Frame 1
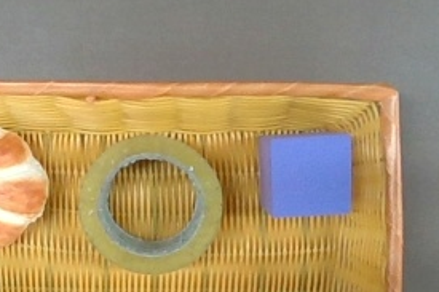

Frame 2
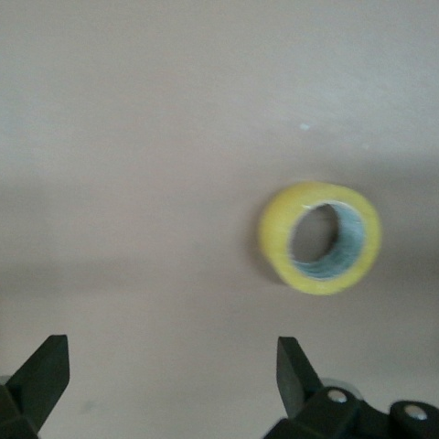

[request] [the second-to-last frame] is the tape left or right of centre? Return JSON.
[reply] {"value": "left"}
